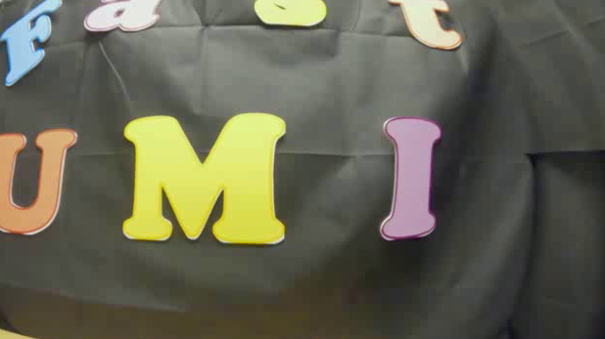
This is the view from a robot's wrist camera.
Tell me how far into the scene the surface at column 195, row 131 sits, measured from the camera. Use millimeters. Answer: It's about 681 mm away.
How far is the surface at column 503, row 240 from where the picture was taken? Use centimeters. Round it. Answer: It's roughly 79 cm from the lens.
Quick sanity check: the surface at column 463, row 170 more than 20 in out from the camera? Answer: Yep
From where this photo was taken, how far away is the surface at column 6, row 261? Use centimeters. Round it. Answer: About 52 cm from the camera.
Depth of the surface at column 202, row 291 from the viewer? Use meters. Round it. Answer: 0.62 m or so.
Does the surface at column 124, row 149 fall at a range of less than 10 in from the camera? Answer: Nope
